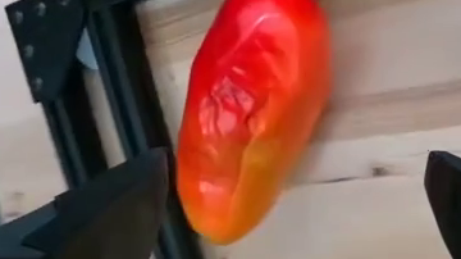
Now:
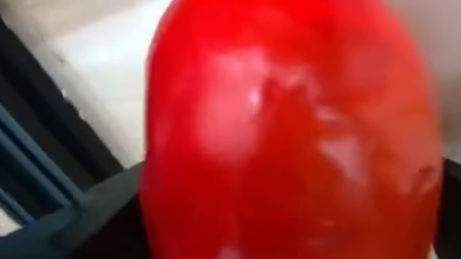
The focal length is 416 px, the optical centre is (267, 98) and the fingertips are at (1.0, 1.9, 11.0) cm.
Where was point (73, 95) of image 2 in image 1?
[166, 104]
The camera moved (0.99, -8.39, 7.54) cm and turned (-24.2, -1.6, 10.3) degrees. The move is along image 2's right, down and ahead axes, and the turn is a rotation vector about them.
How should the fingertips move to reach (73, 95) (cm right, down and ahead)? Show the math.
Same point in image 1: (166, 104)
Lens distortion: small
With the camera's turn undone = (166, 104) rotated by (24.2, 1.6, -10.3) degrees = (157, -61)
Disparity in y = -61 - 95 = -156 px
Pixels from centre = -61 - 98 = -159 px
Depth = (focal length * move down - pixels from centre * move ahead) / disparity = (416 * (-8.39) - (-159) * 7.54) / (-156) = (-3490.24 - (-1198.86)) / (-156) = -2291.38 / (-156) = 14.7 cm
Right of the camera = (x - centre x) * depth / focal length = (73 - 267) * 14.7 / 416 = -6.9 cm
Down from the camera = (y - centre y) * depth / focal length = (95 - 98) * 14.7 / 416 = -0.1 cm
Offset = (right, down, depth) - fingertips = (-6.9, -0.1, 14.7) - (1.0, 1.9, 11.0) = (-7.9, -2.0, 3.7) cm
Would the fingertips close on that exact spot? no
